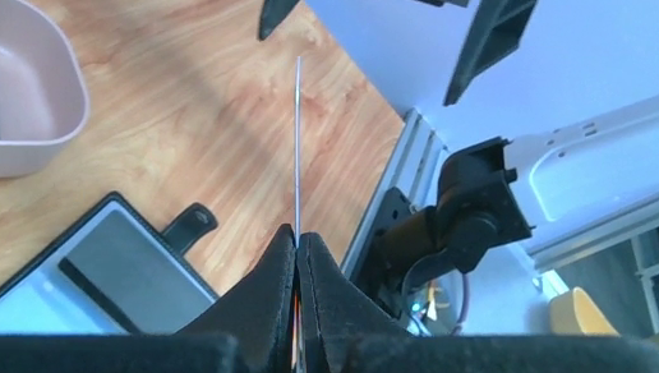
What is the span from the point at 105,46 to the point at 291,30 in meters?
0.272

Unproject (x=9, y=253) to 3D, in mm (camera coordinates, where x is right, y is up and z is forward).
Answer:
(-167, -35, 279)

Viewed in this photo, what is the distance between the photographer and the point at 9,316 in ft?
0.838

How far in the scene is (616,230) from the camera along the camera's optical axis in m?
0.758

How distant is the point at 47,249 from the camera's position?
0.291m

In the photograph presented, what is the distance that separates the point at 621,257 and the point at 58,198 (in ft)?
16.772

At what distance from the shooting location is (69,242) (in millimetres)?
296

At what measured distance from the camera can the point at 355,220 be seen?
535 millimetres

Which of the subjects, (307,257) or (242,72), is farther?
(242,72)

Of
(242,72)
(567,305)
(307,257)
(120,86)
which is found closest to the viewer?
(307,257)

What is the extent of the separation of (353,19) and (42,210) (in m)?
0.549

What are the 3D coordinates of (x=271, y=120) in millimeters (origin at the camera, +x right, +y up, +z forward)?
(-55, 61, 512)

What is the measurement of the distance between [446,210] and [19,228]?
30.8cm

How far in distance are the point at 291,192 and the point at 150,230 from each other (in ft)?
0.533

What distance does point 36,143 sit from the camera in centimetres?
27.3

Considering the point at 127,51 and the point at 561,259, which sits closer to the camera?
the point at 127,51

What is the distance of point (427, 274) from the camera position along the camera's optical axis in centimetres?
49.8

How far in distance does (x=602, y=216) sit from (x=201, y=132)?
1.935 ft

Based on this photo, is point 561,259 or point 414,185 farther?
point 561,259

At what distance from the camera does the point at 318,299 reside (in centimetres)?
9.7

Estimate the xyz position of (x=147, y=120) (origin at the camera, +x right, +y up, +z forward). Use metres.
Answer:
(-0.133, 0.048, 0.395)

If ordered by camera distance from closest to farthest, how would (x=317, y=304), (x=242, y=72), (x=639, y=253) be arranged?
(x=317, y=304)
(x=242, y=72)
(x=639, y=253)

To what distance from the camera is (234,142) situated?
456mm
